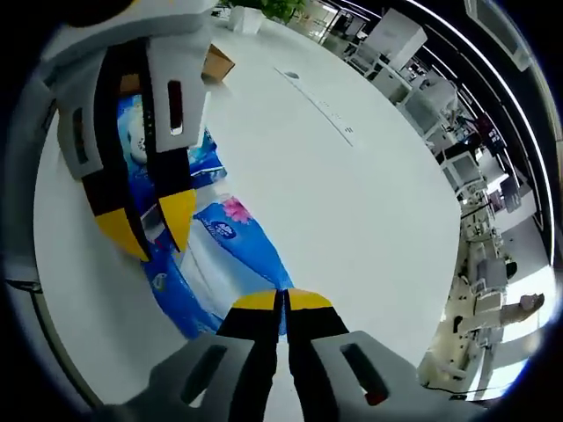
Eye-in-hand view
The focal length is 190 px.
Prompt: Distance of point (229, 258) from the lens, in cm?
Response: Its depth is about 12.8 centimeters.

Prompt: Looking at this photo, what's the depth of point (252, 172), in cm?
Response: Looks like 22.3 centimeters.

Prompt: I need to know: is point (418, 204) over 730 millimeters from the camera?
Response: Nope

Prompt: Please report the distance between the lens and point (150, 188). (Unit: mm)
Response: Its depth is about 141 millimeters.

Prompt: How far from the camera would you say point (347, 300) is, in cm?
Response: Roughly 19.8 centimeters from the viewpoint.

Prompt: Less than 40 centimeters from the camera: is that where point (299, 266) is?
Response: Yep

